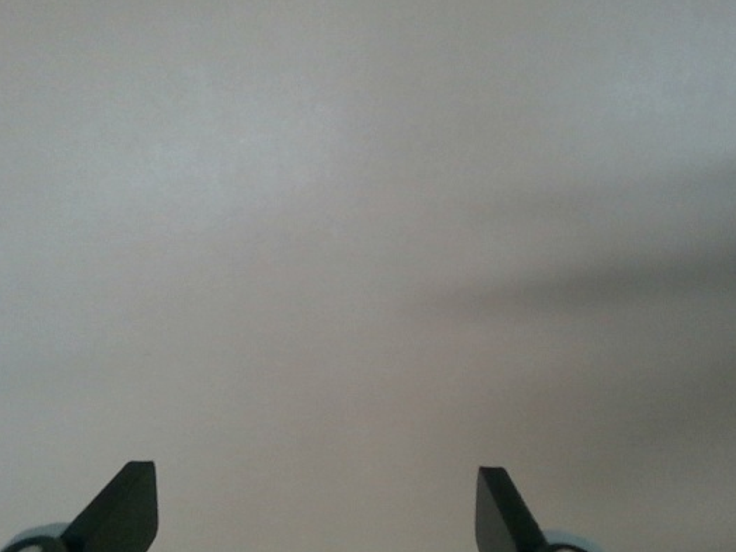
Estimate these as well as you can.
Q1. In terms of distance from the camera, does the surface at (101, 454) exceed the surface at (541, 21)? True or false?
A1. true

Q2. Estimate the distance between the camera and the surface at (315, 280). Answer in m.
A2. roughly 0.597 m

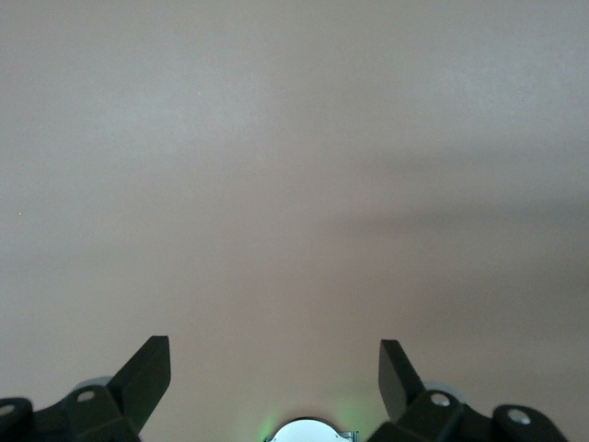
Q3. In terms of distance from the camera, does the surface at (61, 325) exceed the surface at (303, 121)? True or false?
A3. true

Q4. Estimate the distance between the camera and the surface at (61, 173). Answer in m.
A4. roughly 0.598 m

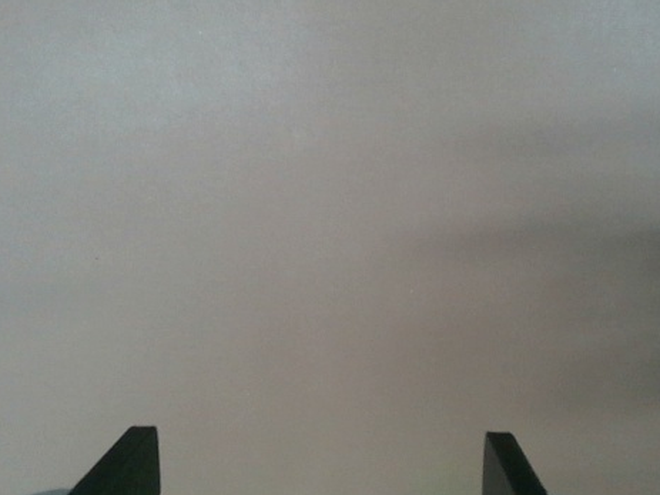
Q5. Estimate the distance between the camera and the surface at (298, 74). Answer in m.
A5. roughly 0.560 m

